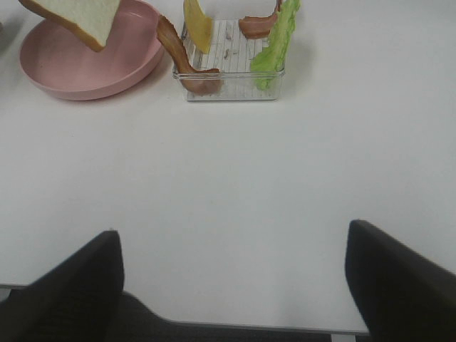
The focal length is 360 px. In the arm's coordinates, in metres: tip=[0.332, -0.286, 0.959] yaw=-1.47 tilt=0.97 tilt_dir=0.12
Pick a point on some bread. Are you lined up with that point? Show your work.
Bread: at (78, 18)
Going straight down, the gripper lands: below the picture
Offset right in the picture ≈ -0.162 m
Offset up in the picture ≈ 0.307 m
Picture right, in the arm's axes = (cos(yaw), sin(yaw)) = (cos(-1.47), sin(-1.47)) = (0.101, -0.995)
Picture up, in the arm's axes = (-sin(yaw), cos(yaw)) = (0.995, 0.101)
Move = offset right × picture right + offset up × picture up = -0.162 × (0.101, -0.995) + 0.307 × (0.995, 0.101) = (0.289, 0.192) m
Goal = tip + move = (0.332, -0.286) + (0.289, 0.192) = (0.621, -0.094) m
Distance to move = √(0.289² + 0.192²) = 0.347 m
Lined up (within 0.02 m)? 0.347 ≥ 0.02, so no
